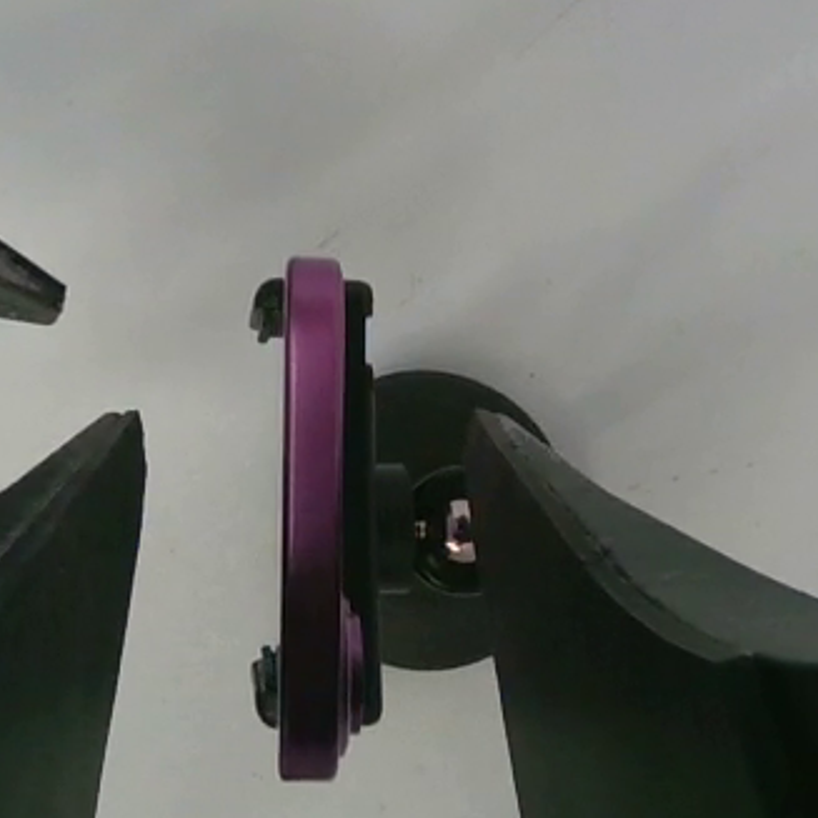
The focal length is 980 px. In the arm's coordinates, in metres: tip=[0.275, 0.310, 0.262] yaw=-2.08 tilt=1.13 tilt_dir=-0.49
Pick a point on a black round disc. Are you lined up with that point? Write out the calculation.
Black round disc: at (431, 626)
Where the gripper would land if lowered vertically: (303, 430)
Offset right in the picture ≈ 0.034 m
Offset up in the picture ≈ -0.044 m
Picture right, in the arm's axes = (cos(yaw), sin(yaw)) = (cos(-2.08), sin(-2.08)) = (-0.487, -0.873)
Picture up, in the arm's axes = (-sin(yaw), cos(yaw)) = (0.873, -0.487)
Move = offset right * picture right + offset up * picture up = 0.034 * (-0.487, -0.873) + (-0.044) * (0.873, -0.487) = (-0.055, -0.008) m
New position = tip + move = (0.275, 0.310) + (-0.055, -0.008) = (0.220, 0.302) m
Distance to move = sqrt((-0.055)^2 + (-0.008)^2) = 0.056 m
Lined up (within 0.02 m)? 0.056 >= 0.02, so no
